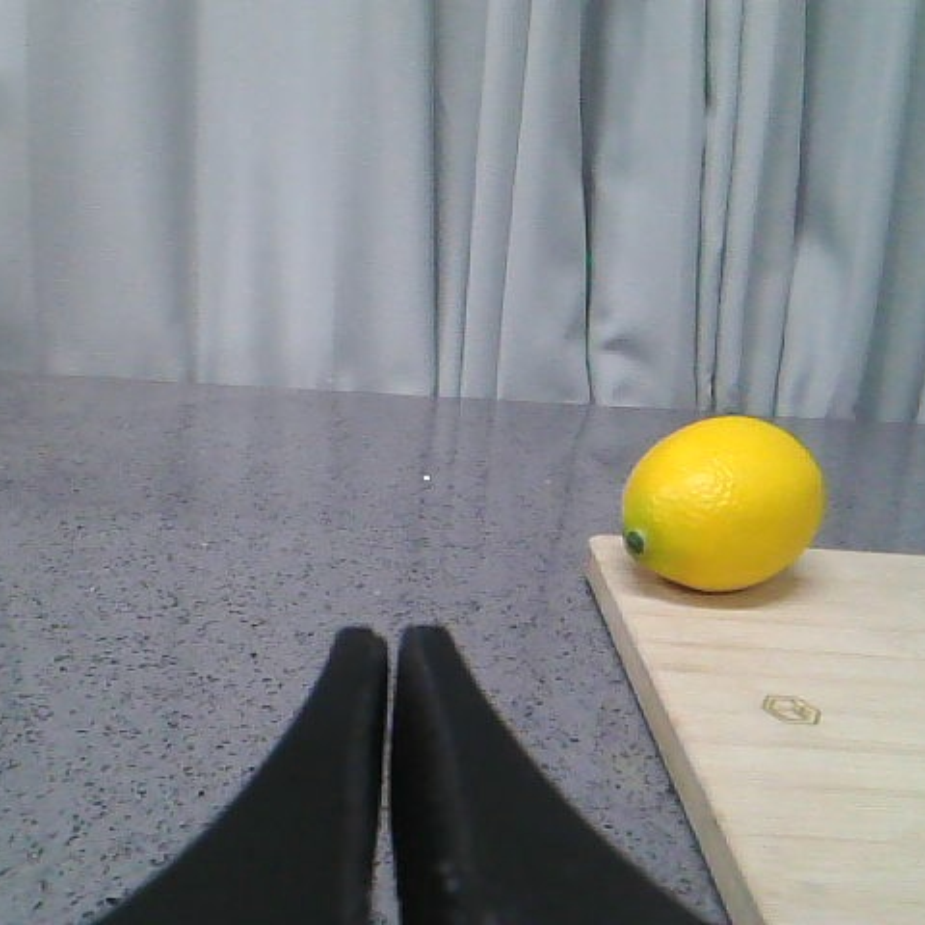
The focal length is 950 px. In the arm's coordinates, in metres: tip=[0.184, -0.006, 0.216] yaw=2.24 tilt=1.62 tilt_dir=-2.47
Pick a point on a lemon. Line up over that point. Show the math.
Lemon: pixel (723, 500)
Going straight down, the gripper lands: below the picture
Error right in the picture ≈ 0.129 m
Error up in the picture ≈ 0.222 m
Picture right, in the arm's axes = (cos(yaw), sin(yaw)) = (cos(2.24), sin(2.24)) = (-0.620, 0.784)
Picture up, in the arm's axes = (-sin(yaw), cos(yaw)) = (-0.784, -0.620)
Move = error right · picture right + error up · picture up = 0.129 · (-0.620, 0.784) + 0.222 · (-0.784, -0.620) = (-0.254, -0.037) m
New position = tip + move = (0.184, -0.006) + (-0.254, -0.037) = (-0.070, -0.043) m
Distance to move = √((-0.254)² + (-0.037)²) = 0.257 m
Lined up to begin with (within 0.02 m)? 0.257 ≥ 0.02, so no
